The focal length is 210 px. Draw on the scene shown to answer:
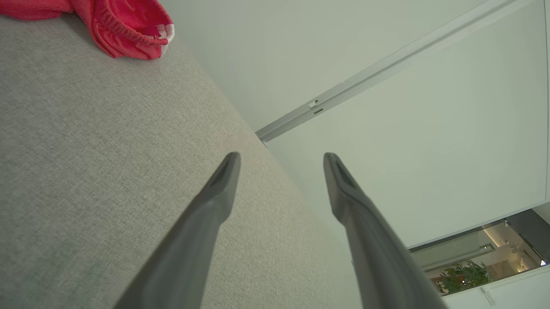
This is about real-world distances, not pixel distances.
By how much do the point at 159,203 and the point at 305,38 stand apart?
0.628 meters

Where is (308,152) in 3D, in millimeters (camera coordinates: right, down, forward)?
(140, 17, 874)

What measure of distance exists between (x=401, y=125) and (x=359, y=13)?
429 mm

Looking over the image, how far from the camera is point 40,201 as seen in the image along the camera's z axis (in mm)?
127

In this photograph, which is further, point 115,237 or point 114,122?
point 114,122

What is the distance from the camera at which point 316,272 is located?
15.83 inches

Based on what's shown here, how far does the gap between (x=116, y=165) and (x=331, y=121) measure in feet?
2.371

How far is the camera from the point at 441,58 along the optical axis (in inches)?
26.08

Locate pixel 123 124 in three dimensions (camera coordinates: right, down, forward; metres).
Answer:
(-0.145, -0.023, 0.198)

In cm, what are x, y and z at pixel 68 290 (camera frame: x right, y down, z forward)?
(-12.9, 8.9, 12.2)

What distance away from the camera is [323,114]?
785 millimetres

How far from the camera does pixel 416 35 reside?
62.8cm

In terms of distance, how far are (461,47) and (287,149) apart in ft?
2.204

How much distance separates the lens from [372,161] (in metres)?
0.882

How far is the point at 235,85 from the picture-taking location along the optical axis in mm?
728

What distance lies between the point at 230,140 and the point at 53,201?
0.238 m

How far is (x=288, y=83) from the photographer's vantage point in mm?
720

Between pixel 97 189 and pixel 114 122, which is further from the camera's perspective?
pixel 114 122

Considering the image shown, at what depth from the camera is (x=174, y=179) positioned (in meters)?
0.221

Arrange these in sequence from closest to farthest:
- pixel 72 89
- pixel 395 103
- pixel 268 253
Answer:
pixel 72 89, pixel 268 253, pixel 395 103

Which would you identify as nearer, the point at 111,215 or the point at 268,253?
the point at 111,215

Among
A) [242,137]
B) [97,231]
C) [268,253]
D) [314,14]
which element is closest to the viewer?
[97,231]

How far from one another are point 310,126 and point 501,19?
67.3cm
